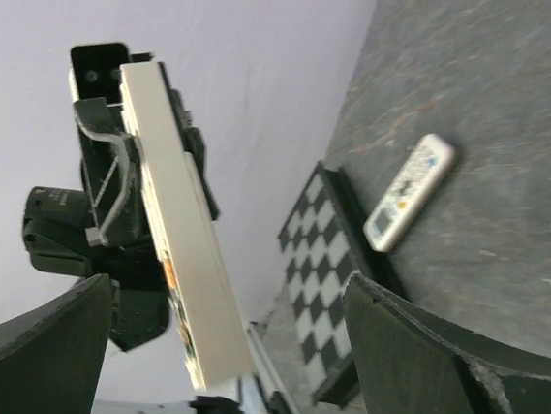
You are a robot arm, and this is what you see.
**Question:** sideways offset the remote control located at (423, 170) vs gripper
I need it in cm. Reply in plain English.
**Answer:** Compared with the fingertips, the remote control located at (423, 170) sits off to the side by 19.5 centimeters to the right.

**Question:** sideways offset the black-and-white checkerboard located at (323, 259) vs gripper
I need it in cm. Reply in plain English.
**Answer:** Compared with the fingertips, the black-and-white checkerboard located at (323, 259) sits off to the side by 12.0 centimeters to the right.

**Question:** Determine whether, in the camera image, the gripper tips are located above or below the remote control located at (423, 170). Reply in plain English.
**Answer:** In the camera image, the gripper tips are below the remote control located at (423, 170).

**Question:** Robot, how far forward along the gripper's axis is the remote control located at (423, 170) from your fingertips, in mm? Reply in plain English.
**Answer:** Along the gripper's pointing direction, the remote control located at (423, 170) lies ahead of the fingertips by 235 millimeters.

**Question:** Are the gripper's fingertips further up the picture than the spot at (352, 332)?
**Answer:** Yes.

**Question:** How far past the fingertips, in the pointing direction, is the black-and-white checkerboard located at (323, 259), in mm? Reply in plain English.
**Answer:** The along-axis distance from the fingertips to the black-and-white checkerboard located at (323, 259) works out to 236 millimeters.

